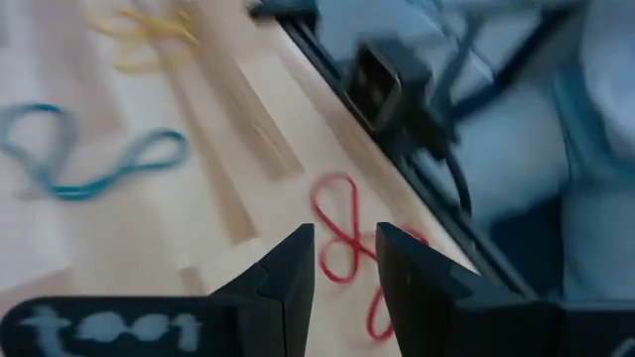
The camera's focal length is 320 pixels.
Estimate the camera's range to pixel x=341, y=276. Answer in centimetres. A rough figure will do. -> Approximately 17 centimetres
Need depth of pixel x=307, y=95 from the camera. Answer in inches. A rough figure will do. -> Approximately 9 inches
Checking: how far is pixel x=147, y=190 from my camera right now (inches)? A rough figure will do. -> Approximately 7 inches
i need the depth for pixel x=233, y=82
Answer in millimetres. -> Approximately 239 millimetres
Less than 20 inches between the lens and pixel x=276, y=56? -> Yes
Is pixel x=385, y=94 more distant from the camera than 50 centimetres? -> No
